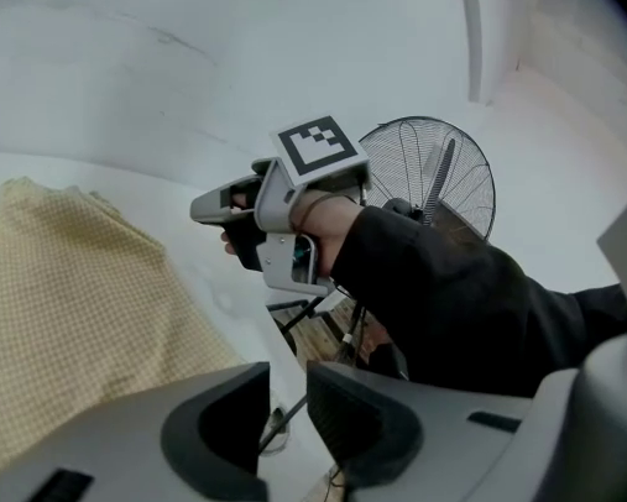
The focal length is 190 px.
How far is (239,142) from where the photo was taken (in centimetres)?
43.5

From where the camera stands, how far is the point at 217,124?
0.368 m

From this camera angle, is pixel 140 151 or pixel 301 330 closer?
pixel 140 151

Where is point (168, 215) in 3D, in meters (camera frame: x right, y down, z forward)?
(-0.261, -0.072, 0.283)

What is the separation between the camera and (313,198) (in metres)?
0.156

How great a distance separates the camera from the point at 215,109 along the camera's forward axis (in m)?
0.343

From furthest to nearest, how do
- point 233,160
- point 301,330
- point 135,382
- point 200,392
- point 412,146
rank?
1. point 301,330
2. point 412,146
3. point 233,160
4. point 135,382
5. point 200,392

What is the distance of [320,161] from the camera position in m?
0.143

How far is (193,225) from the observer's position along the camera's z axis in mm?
311

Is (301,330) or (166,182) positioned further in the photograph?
(301,330)

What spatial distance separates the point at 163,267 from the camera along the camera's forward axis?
0.194 m

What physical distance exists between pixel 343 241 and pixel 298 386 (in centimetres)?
19.1

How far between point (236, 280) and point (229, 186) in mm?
164

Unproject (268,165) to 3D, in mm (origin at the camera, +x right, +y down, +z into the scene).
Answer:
(-37, -75, 153)

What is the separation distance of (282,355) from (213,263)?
17.9 cm

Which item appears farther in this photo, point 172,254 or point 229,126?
point 229,126

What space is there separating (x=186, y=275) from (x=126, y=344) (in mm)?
126

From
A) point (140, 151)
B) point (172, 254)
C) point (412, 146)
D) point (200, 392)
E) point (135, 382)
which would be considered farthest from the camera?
point (412, 146)

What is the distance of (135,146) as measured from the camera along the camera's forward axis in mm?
271

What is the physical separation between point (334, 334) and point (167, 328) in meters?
1.722

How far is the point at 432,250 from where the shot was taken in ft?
0.461

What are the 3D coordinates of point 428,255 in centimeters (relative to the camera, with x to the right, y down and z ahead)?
(9.1, 0.2, 13.9)

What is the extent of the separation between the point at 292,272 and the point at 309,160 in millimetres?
94
